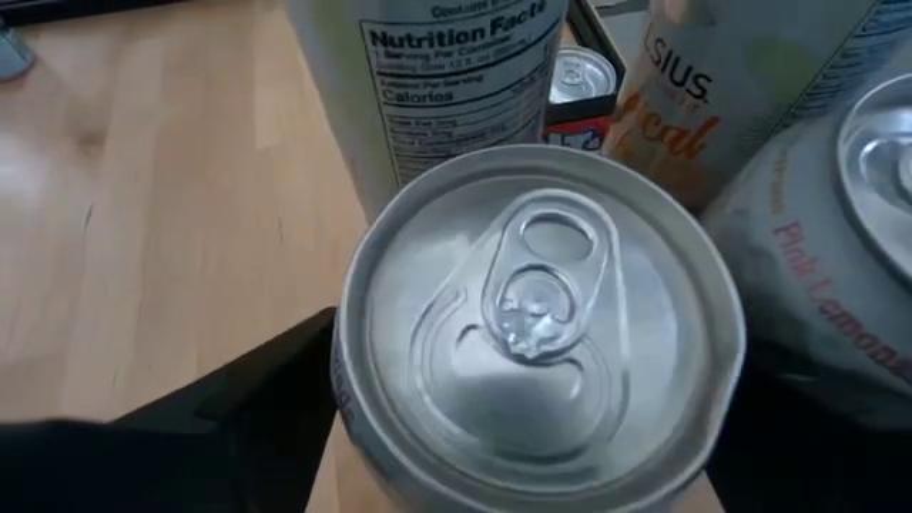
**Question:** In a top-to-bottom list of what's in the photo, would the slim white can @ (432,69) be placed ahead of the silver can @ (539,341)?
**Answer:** yes

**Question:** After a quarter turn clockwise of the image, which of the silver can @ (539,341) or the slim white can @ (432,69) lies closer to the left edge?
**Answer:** the silver can

